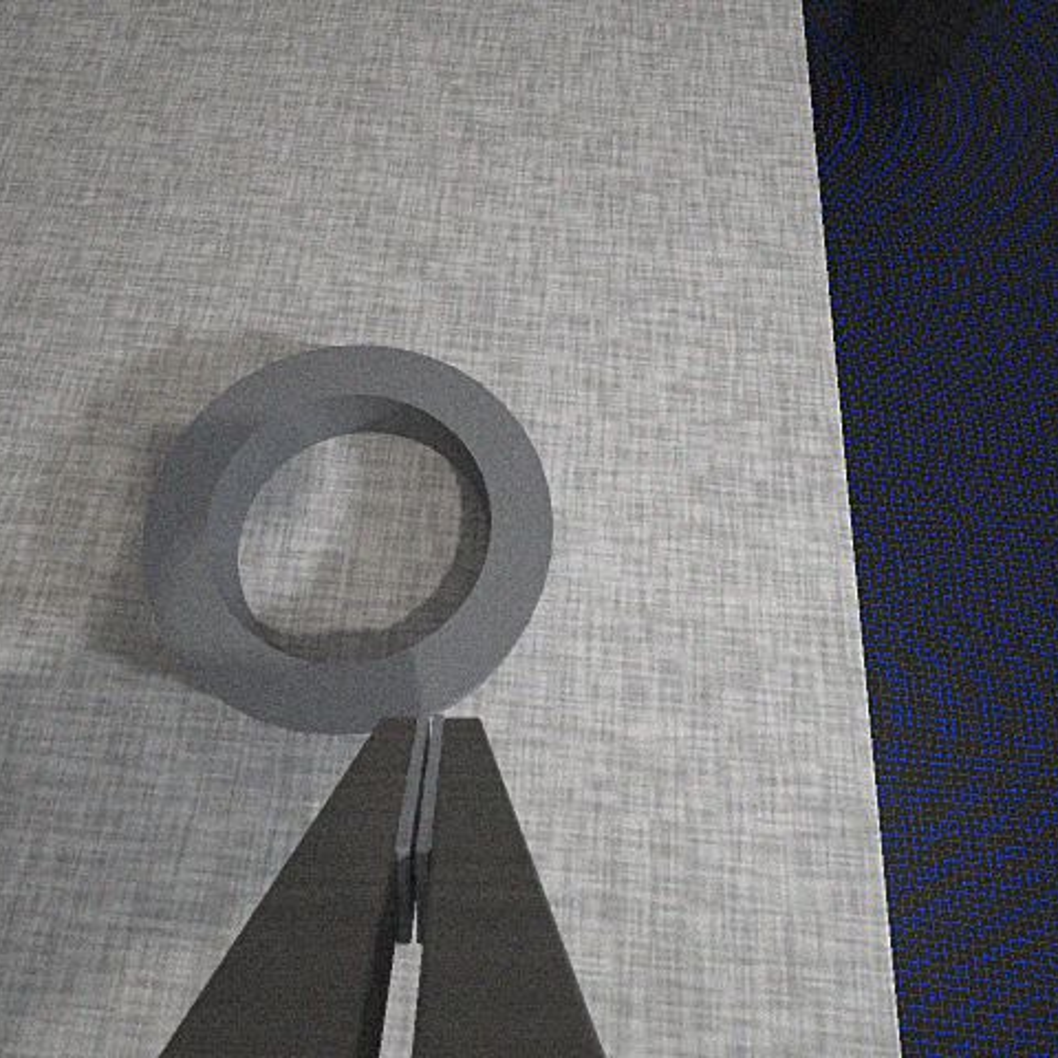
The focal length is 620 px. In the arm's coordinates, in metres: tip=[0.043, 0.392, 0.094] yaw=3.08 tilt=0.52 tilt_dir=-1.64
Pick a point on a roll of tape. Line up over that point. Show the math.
Roll of tape: pixel (261, 446)
Going straight down, the gripper lands at: (444, 741)
Error right in the picture ≈ -0.055 m
Error up in the picture ≈ 0.081 m
Picture right, in the arm's axes = (cos(yaw), sin(yaw)) = (cos(3.08), sin(3.08)) = (-0.998, 0.062)
Picture up, in the arm's axes = (-sin(yaw), cos(yaw)) = (-0.062, -0.998)
Move = error right * picture right + error up * picture up = -0.055 * (-0.998, 0.062) + 0.081 * (-0.062, -0.998) = (0.050, -0.084) m
Goal = tip + move = (0.043, 0.392) + (0.050, -0.084) = (0.093, 0.308) m
Length of the move = sqrt(0.050^2 + (-0.084)^2) = 0.098 m
Lined up already (within 0.02 m)? 0.098 >= 0.02, so no
